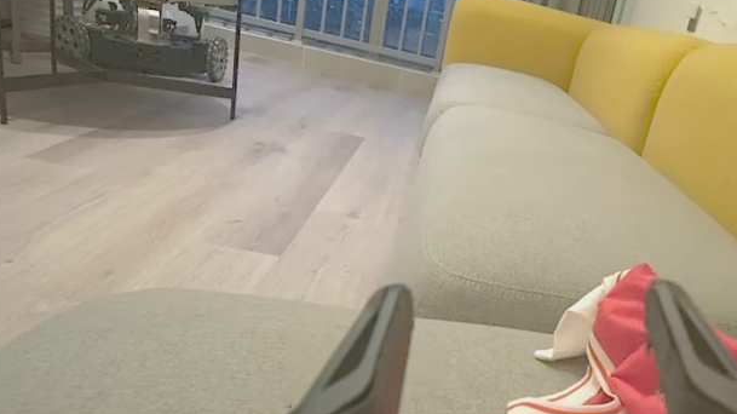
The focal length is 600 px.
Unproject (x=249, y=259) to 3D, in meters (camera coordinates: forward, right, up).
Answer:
(1.303, -0.234, -0.108)

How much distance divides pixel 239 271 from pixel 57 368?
0.857 m

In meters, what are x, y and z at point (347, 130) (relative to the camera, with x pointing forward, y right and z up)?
(2.352, -0.074, 0.293)

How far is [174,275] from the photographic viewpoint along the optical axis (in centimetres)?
121.5

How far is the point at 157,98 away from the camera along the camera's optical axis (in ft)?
7.687

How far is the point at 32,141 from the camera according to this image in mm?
1765

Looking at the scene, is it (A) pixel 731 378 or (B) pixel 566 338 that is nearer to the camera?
(A) pixel 731 378

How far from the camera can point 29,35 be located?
2718 millimetres

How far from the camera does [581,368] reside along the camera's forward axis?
1.376 ft

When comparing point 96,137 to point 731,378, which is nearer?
point 731,378

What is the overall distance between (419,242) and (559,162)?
44.9 cm

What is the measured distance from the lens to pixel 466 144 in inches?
43.88

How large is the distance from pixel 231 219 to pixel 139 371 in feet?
3.575

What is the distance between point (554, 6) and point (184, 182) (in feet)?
7.648

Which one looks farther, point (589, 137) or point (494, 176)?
point (589, 137)

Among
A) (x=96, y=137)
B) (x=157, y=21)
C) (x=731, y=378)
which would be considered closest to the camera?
(x=731, y=378)

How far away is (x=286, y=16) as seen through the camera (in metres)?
3.569

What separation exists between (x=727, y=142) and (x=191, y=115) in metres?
1.744

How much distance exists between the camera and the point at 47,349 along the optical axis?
426 millimetres

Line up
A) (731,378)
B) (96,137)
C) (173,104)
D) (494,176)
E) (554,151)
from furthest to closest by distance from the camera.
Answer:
1. (173,104)
2. (96,137)
3. (554,151)
4. (494,176)
5. (731,378)

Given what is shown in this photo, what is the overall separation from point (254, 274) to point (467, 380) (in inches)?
35.53

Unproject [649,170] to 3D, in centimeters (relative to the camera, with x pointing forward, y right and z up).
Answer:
(119.3, 59.9, 8.1)

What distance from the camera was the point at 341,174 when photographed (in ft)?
6.106
